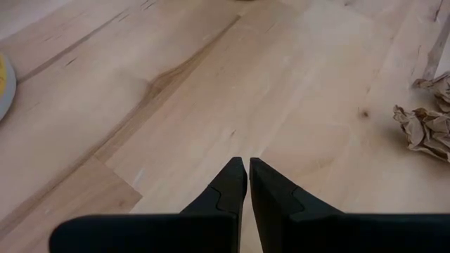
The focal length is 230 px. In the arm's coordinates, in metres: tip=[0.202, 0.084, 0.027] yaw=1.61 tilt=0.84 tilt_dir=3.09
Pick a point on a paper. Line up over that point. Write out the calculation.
Paper: at (425, 124)
Spot straight below the gripper: (236, 188)
Error right in the picture ≈ 0.131 m
Error up in the picture ≈ 0.042 m
Picture right, in the arm's axes = (cos(yaw), sin(yaw)) = (cos(1.61), sin(1.61)) = (-0.039, 0.999)
Picture up, in the arm's axes = (-sin(yaw), cos(yaw)) = (-0.999, -0.039)
Move = error right · picture right + error up · picture up = 0.131 · (-0.039, 0.999) + 0.042 · (-0.999, -0.039) = (-0.047, 0.129) m
Target = tip + move = (0.202, 0.084) + (-0.047, 0.129) = (0.155, 0.213) m
Distance to move = √((-0.047)² + 0.129²) = 0.137 m
Lined up already (within 0.02 m)? 0.137 ≥ 0.02, so no
